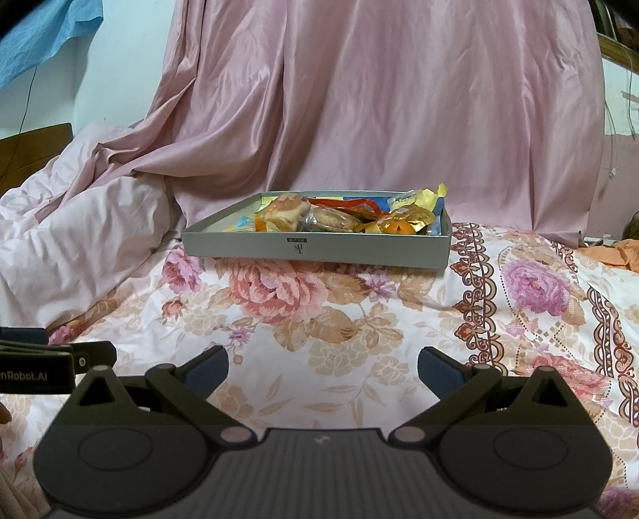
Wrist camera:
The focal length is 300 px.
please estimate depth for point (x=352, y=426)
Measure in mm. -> 213 mm
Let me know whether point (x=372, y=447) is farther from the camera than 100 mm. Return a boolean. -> False
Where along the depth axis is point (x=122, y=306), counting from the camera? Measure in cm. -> 40.4 cm
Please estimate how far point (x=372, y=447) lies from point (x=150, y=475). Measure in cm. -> 4.3 cm
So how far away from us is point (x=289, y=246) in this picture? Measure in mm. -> 330 mm
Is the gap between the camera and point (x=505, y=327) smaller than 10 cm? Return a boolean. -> False
